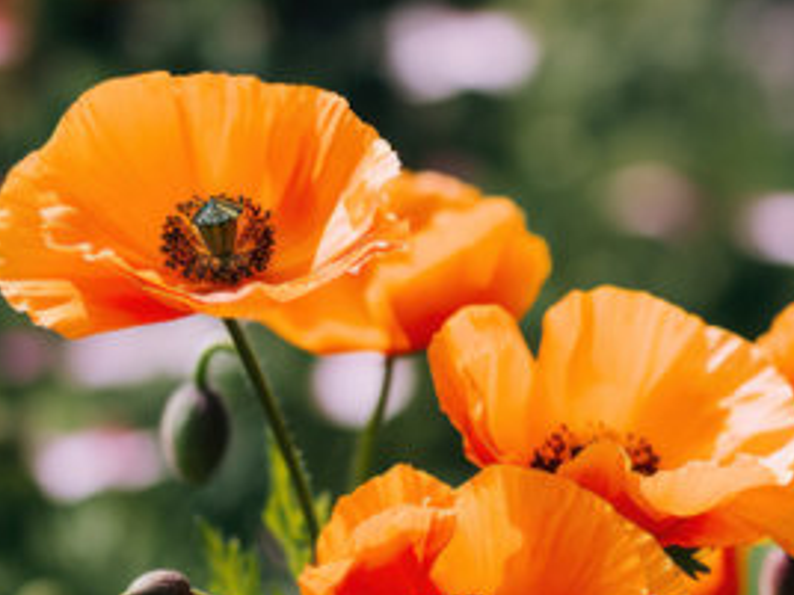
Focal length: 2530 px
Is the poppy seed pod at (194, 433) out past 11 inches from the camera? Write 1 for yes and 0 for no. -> 1
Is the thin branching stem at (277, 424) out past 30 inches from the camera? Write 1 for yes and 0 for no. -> 0
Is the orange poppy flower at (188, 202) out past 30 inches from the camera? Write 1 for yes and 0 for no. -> 0
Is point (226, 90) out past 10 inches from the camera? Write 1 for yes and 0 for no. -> 1
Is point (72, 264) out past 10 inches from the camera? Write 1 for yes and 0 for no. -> 1
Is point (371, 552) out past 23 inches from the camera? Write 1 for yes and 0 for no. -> 0
